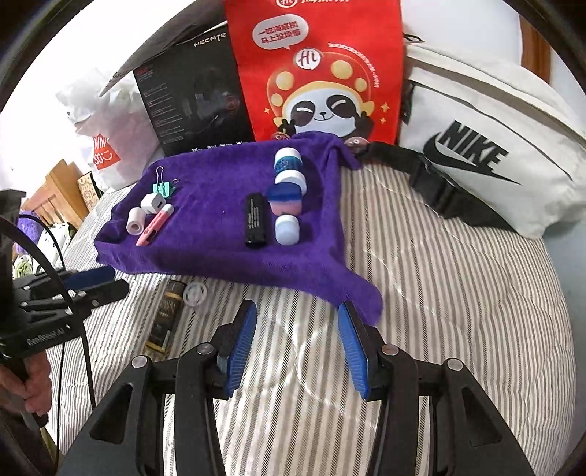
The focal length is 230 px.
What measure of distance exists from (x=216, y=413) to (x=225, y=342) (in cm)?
11.4

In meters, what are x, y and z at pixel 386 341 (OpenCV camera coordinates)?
(0.070, 0.073, 0.157)

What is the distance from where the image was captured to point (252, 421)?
0.13m

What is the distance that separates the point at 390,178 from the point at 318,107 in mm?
141

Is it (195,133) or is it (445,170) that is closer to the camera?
(445,170)

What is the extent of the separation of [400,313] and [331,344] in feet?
0.21

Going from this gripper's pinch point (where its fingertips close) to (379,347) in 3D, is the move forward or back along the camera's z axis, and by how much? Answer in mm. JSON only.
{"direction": "back", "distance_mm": 51}

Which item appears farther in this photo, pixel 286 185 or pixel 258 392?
pixel 286 185

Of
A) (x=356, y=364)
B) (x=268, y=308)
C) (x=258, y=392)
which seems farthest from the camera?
(x=268, y=308)

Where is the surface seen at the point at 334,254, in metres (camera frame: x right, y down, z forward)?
(0.029, 0.004, 0.173)

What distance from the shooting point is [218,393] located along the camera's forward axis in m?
0.06

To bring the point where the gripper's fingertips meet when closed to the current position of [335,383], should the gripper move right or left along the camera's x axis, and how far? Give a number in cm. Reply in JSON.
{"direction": "right", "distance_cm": 2.7}

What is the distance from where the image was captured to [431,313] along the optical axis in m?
0.16

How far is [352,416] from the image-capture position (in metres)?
0.13

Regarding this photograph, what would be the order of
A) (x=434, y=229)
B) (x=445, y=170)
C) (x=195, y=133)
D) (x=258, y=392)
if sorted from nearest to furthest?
1. (x=258, y=392)
2. (x=434, y=229)
3. (x=445, y=170)
4. (x=195, y=133)

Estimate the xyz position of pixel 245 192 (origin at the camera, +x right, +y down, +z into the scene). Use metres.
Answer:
(-0.068, -0.074, 0.287)

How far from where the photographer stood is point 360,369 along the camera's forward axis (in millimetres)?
72

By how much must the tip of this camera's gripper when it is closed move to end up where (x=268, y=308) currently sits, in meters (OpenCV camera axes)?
(-0.026, 0.015, 0.060)

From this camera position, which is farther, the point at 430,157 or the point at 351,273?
the point at 430,157

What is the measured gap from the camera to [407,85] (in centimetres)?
22.3

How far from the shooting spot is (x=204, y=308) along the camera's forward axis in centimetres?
19.6

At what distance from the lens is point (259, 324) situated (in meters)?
0.18

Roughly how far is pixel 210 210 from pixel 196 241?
5.3 cm

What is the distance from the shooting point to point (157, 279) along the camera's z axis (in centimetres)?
22.3

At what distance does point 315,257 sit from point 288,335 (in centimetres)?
6.7

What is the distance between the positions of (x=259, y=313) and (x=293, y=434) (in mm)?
106

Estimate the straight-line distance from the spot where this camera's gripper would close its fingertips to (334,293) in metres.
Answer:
0.05
